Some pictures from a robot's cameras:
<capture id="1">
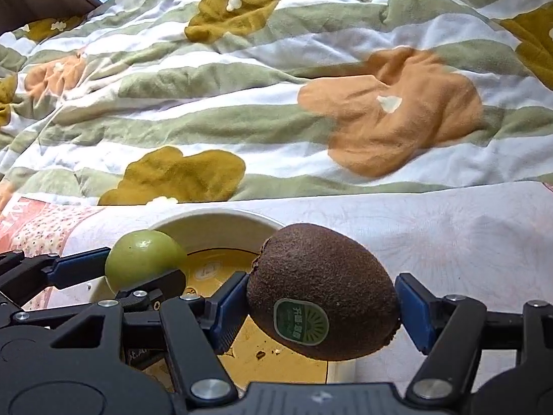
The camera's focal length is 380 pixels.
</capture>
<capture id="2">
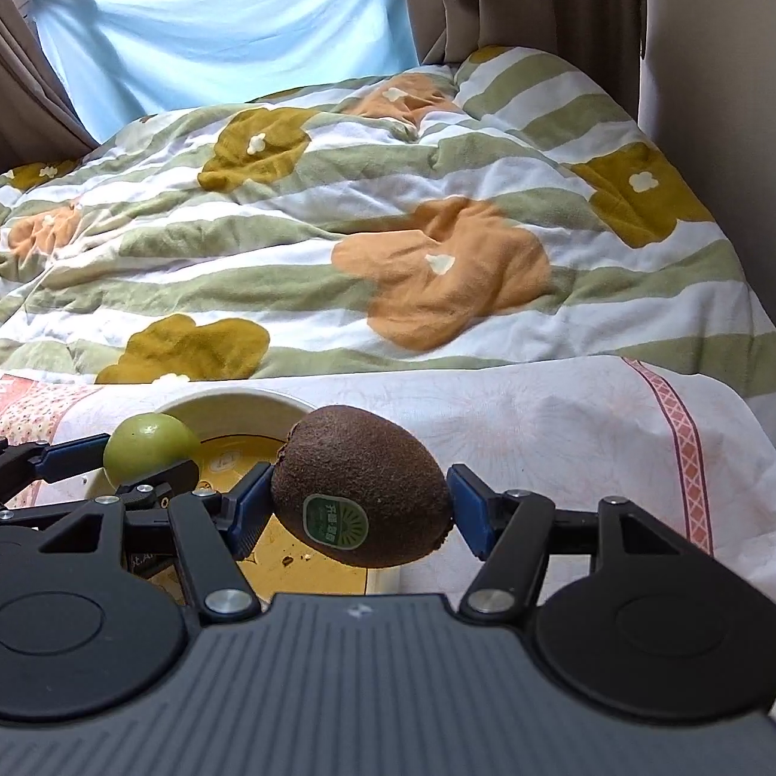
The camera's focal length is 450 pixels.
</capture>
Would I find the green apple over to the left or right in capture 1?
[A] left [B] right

[A]

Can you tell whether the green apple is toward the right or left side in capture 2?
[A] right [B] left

[B]

